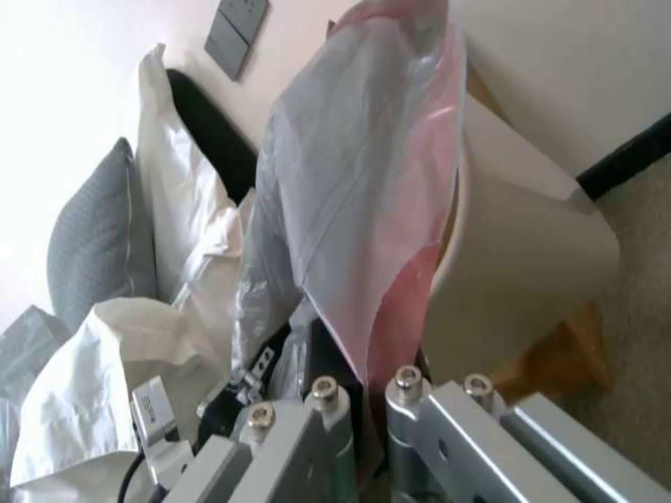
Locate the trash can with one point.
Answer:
[518, 258]

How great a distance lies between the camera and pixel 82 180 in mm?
1168

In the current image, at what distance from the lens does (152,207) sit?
76.3cm

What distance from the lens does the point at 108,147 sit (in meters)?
1.045

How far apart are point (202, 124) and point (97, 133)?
447 millimetres

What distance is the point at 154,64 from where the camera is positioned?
768mm

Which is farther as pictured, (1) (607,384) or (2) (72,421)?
(1) (607,384)

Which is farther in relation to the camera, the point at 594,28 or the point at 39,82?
the point at 39,82

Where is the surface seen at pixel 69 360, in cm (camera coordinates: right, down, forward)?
(-31.9, 9.5, 39.9)

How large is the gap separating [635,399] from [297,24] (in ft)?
2.455

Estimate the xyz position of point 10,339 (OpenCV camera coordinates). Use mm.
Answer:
(-458, 91, 468)

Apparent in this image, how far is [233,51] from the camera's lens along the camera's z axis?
2.532 feet

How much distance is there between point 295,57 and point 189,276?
0.423 m

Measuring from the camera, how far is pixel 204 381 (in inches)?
20.63

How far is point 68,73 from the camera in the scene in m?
0.942

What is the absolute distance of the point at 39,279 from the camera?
49.25 inches

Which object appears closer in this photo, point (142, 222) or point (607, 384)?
point (607, 384)

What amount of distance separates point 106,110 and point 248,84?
48.5 centimetres
